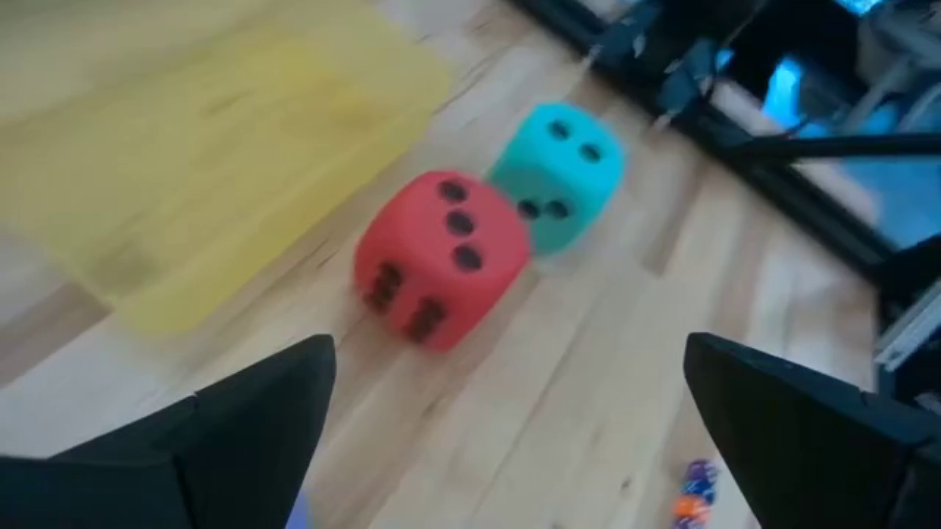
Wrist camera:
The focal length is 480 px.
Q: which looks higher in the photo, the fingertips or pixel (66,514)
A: The fingertips are higher in the photo.
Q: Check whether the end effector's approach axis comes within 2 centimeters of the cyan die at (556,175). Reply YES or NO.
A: NO
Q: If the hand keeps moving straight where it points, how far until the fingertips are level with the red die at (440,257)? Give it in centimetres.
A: The forward distance from the fingertips along the gripper's pointing direction to the red die at (440,257) is 13.4 centimeters.
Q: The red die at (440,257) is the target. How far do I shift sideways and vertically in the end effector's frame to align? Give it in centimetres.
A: The sideways and vertical offset from the gripper's axis to the red die at (440,257) is 2.7 centimeters left and 2.2 centimeters down.
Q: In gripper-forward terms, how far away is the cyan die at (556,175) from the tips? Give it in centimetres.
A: In the gripper's forward direction, the gap from the tips to the cyan die at (556,175) measures 22.0 centimeters.
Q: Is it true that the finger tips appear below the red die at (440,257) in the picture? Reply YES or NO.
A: YES.
